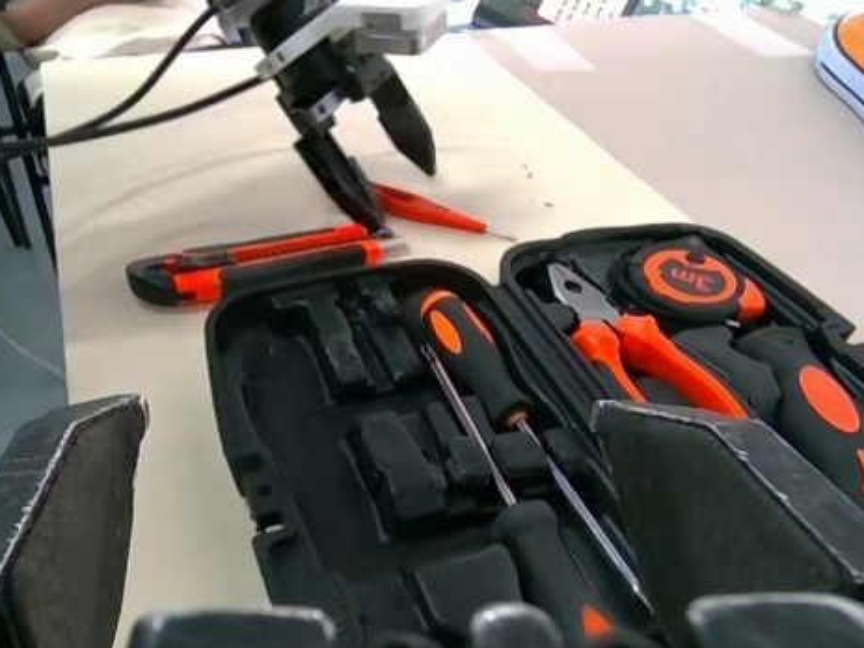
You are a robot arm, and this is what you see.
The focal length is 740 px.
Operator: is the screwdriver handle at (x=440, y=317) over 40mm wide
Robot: No
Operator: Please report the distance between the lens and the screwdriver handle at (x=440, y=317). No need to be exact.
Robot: It's roughly 13in from the lens.
